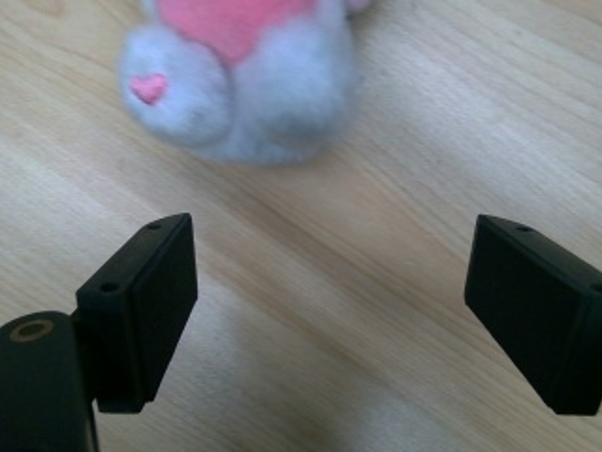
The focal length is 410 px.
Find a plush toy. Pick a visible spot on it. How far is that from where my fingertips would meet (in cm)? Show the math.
Where the fingertips would meet: at (330, 249), depth ≈ 11.2 cm
Plush toy: at (239, 70), depth ≈ 7.9 cm
Ahead = object depth − fingertip depth = 7.9 − 11.2 = -3.3 cm
Right of the fingertips ≈ -2.0 cm
Down from the fingertips ≈ -3.6 cm
Total distance = √(ahead² + right² + down²) = √((-3.3)² + (-2.0)² + (-3.6)²) = 5.3 cm
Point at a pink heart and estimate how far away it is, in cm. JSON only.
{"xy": [147, 85], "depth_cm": 8.0}
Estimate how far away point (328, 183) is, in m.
0.128
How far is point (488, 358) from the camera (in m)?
0.130
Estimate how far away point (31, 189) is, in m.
0.128
